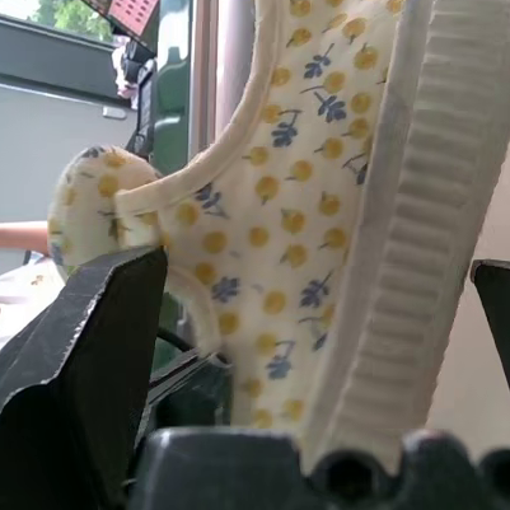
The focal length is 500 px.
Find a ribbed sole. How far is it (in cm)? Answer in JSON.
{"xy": [467, 26], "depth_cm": 9.7}
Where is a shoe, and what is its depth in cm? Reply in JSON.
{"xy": [318, 233], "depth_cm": 11.3}
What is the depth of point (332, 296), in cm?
11.2
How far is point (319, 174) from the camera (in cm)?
11.5
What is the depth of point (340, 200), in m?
0.113
